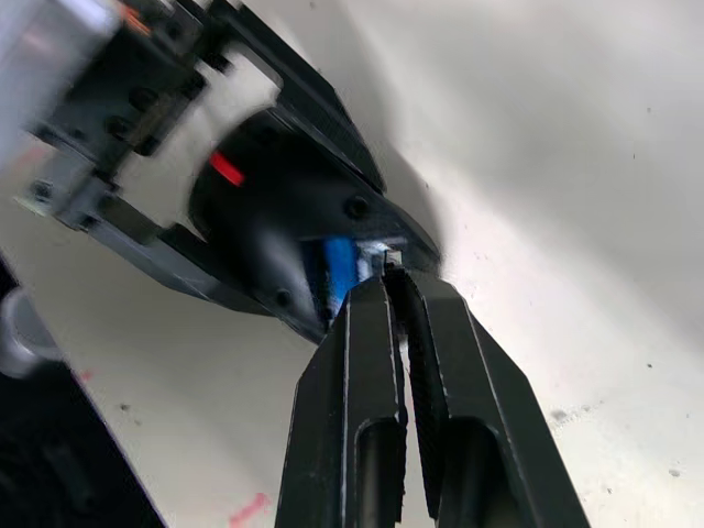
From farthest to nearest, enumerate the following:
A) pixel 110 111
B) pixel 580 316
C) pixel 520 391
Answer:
pixel 580 316, pixel 110 111, pixel 520 391

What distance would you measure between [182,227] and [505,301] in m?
0.122

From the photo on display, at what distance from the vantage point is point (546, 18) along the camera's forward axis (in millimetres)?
157

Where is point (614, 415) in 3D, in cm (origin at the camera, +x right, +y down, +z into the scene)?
(9.2, 5.4, 14.7)

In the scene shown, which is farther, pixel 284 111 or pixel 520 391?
pixel 284 111

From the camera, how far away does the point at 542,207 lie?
155 millimetres

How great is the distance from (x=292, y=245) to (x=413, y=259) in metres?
0.043

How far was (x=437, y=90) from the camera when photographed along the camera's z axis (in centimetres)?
16.6

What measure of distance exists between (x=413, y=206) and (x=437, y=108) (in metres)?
0.039

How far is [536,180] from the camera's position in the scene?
0.512ft

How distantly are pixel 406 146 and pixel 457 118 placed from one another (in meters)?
0.022

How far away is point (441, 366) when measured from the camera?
6.4cm

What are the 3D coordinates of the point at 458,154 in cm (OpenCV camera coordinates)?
(4.1, -4.0, 16.4)

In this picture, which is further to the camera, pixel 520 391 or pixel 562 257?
pixel 562 257

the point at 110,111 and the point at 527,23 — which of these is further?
the point at 527,23

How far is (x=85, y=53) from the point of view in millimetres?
103

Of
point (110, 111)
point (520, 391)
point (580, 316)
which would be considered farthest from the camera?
point (580, 316)

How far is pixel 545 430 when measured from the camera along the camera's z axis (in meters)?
0.060

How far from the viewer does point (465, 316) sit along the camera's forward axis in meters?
0.073

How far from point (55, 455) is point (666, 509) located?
1.231 ft

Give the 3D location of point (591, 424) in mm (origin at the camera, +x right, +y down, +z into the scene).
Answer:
(84, 58, 148)

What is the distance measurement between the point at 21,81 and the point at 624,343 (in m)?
0.194

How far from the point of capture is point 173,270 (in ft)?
0.462
